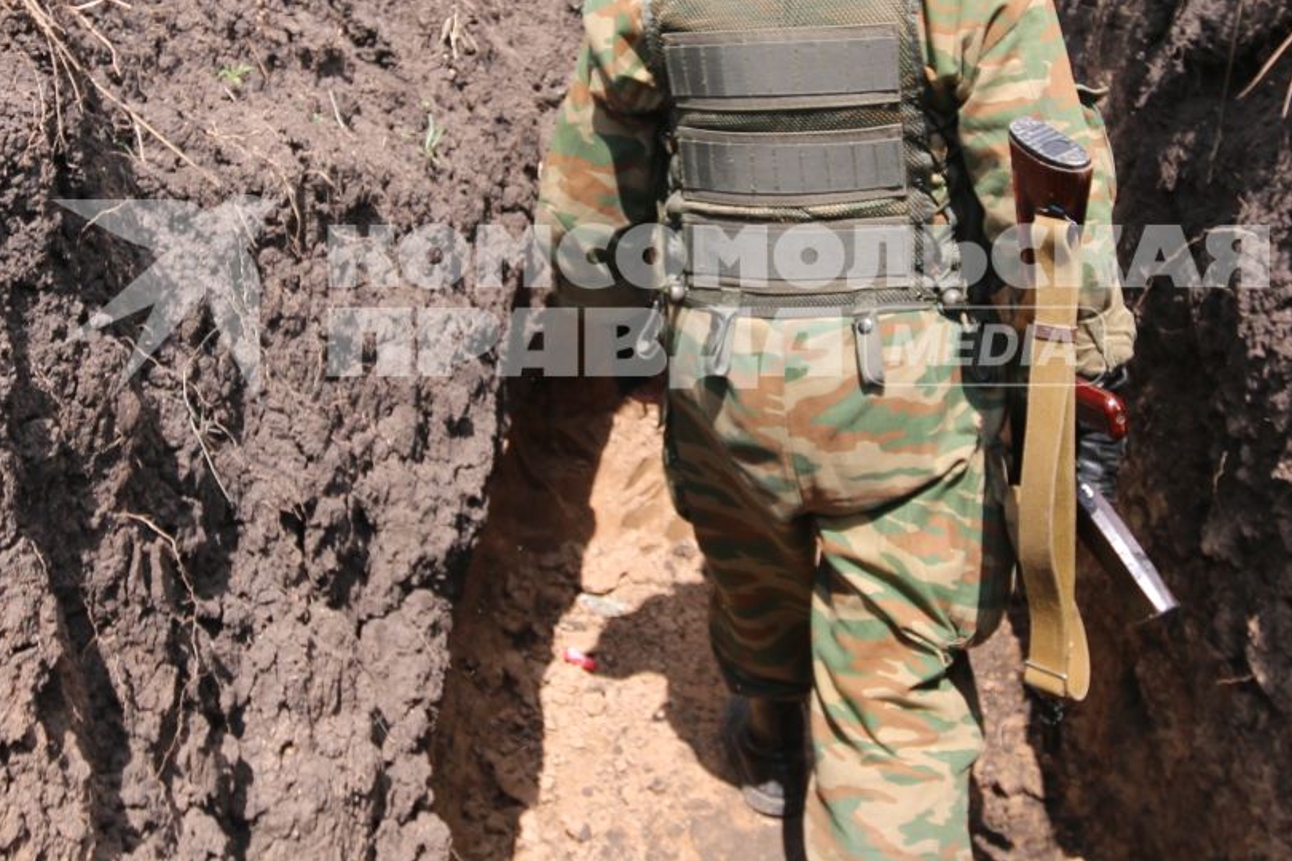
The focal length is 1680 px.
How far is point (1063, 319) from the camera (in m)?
1.743
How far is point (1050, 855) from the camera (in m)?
2.307
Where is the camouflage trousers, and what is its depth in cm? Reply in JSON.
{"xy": [850, 608], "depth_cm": 186.7}
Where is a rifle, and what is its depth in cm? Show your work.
Location: (1059, 413)
Endpoints: (1040, 118), (1079, 694)
Span in pixels = √((1079 - 1040)² + (694 - 118)²) = 577 px
Physical span ≈ 60.3 cm
Depth = focal length × physical span / span in pixels = 1680 × 60.3 / 577 = 175.6 cm
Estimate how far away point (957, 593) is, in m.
1.860
